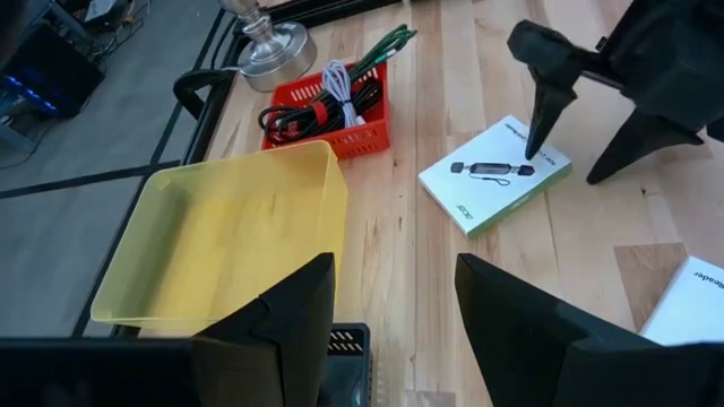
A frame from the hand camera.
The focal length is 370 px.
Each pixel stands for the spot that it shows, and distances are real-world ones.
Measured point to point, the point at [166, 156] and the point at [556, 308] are 2.397 m apart.
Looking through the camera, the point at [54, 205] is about 2.286 m away.
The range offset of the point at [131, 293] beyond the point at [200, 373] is 0.377 m.
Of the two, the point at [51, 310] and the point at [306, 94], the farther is the point at [51, 310].
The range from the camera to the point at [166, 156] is 2.127 m.
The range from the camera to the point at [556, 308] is 0.070 m.
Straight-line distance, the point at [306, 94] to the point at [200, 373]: 0.479 m.
